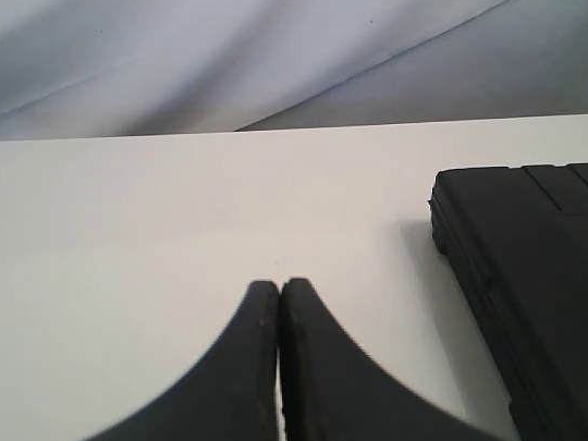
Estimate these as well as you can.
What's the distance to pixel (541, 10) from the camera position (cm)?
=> Maybe 89.1 cm.
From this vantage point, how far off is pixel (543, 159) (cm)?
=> Around 59.1 cm.
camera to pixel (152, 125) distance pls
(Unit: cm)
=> It's 94.2 cm away.
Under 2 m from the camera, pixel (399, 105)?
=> yep
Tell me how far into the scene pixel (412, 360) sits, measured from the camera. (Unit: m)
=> Estimated at 0.364 m.
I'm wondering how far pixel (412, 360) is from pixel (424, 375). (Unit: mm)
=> My estimate is 13 mm.
